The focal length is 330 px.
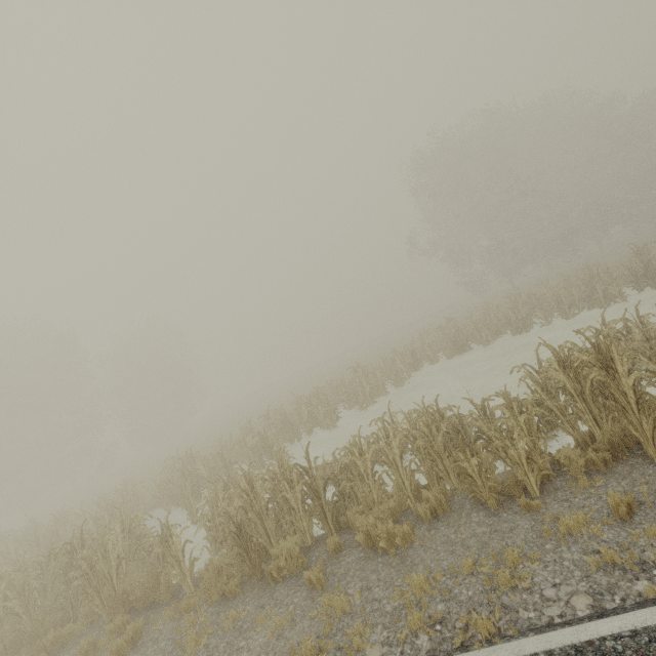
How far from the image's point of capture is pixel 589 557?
3.84m

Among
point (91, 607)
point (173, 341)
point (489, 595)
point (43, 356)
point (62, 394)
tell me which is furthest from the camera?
point (173, 341)

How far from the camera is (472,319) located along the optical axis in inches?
816

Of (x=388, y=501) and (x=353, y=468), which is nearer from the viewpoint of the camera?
(x=388, y=501)

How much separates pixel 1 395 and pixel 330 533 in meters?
34.6

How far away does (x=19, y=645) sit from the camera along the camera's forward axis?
765 cm

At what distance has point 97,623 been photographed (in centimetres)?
734

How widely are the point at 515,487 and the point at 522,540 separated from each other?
1036 millimetres

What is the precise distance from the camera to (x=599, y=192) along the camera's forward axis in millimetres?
32031

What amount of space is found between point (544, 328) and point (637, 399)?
1420 cm

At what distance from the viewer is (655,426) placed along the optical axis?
4.59 meters

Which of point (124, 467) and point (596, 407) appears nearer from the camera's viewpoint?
point (596, 407)

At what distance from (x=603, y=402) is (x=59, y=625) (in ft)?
42.0

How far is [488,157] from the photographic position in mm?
30141

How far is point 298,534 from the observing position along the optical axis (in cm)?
689

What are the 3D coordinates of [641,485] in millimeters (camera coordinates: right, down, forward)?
(4277, 2149, 4480)

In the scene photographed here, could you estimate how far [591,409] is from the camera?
5605 mm

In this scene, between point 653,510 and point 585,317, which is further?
point 585,317

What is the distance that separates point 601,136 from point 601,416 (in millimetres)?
33304

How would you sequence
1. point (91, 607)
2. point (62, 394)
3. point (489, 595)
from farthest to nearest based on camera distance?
point (62, 394), point (91, 607), point (489, 595)
